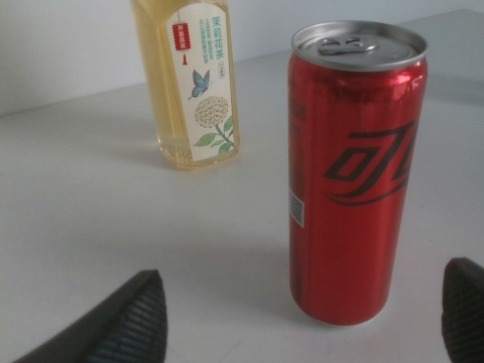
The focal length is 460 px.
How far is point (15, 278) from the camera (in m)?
0.279
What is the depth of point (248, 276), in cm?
28.1
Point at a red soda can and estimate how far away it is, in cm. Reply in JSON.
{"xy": [357, 62], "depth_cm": 16.7}
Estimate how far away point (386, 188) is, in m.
0.196
